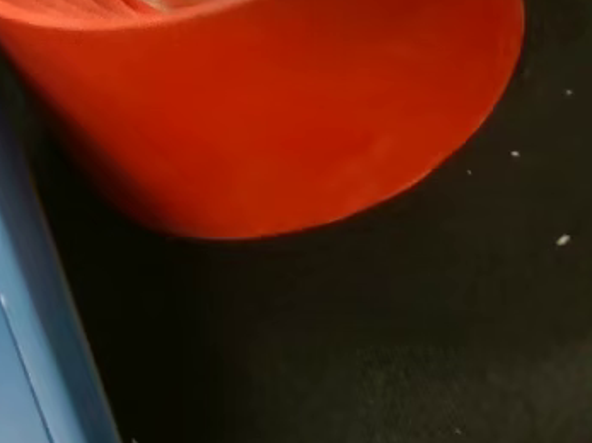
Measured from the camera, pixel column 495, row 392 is 149 mm away.
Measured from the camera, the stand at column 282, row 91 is 150 mm away.
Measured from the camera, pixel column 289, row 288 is 168 mm away.
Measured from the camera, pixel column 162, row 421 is 159 mm away.
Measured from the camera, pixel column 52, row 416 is 128 mm away.
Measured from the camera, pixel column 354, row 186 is 169 mm away.
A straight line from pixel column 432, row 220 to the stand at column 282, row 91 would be 36 mm long.
